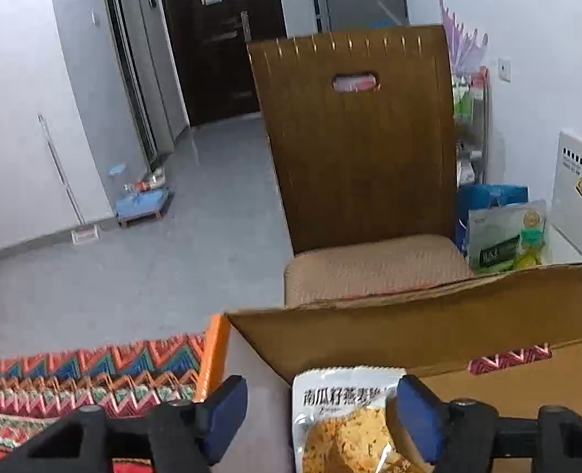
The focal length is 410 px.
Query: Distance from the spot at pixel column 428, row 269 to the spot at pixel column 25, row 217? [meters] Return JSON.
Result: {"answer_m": 2.59}
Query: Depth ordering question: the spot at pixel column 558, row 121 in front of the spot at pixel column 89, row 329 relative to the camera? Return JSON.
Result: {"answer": true}
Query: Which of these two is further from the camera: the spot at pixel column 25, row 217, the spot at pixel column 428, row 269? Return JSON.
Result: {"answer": "spot at pixel column 25, row 217"}
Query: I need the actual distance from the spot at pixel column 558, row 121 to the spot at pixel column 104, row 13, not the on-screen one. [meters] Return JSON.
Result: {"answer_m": 2.90}
